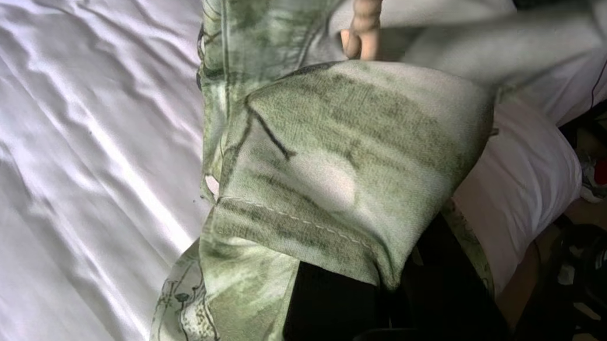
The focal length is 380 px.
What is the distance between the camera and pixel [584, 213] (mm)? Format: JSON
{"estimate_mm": 1313}
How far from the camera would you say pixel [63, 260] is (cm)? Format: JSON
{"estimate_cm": 30.4}
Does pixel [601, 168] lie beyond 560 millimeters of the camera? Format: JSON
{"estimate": true}
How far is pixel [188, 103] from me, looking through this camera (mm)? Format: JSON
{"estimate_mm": 395}
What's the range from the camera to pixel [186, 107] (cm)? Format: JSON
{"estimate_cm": 39.2}
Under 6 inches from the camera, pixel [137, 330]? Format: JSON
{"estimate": false}
